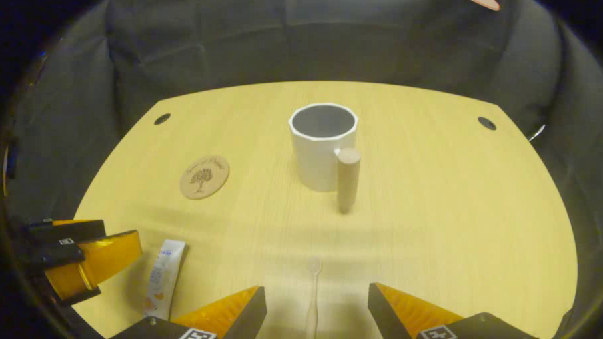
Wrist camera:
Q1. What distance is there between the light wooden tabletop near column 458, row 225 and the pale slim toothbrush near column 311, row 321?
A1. 23.4cm.

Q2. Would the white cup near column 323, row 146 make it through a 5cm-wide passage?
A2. No.

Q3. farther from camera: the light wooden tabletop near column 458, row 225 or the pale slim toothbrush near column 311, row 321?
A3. The light wooden tabletop.

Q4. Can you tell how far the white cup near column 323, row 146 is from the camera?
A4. 22.4cm.

